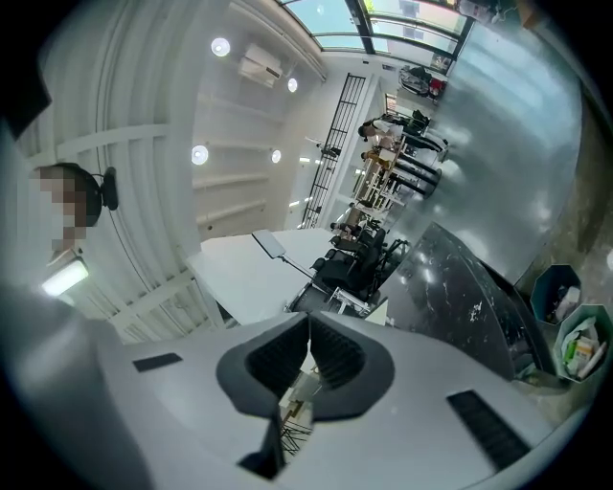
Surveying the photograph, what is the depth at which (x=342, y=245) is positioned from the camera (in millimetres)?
2589

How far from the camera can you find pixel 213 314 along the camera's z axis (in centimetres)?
269.3

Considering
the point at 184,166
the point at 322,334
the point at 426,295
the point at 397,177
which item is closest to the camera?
the point at 322,334

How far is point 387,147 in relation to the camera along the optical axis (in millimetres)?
2026

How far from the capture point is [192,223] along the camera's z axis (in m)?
1.507

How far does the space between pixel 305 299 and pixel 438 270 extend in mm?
1793

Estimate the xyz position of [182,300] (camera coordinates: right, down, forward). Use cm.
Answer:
(-231.8, 108.2, 207.7)

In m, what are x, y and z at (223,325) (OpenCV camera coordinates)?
(-2.249, 2.259, 3.238)

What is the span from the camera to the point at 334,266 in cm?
234.3

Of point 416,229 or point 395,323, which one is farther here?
point 416,229

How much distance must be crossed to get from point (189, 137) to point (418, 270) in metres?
1.943

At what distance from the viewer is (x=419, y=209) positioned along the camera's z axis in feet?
7.290

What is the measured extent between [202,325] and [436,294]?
4284 millimetres

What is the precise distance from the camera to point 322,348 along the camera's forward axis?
8.6cm

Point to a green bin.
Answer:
[577, 348]

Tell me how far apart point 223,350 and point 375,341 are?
0.243 ft

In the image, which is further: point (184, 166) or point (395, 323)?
point (184, 166)

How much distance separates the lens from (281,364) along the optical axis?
7.2cm
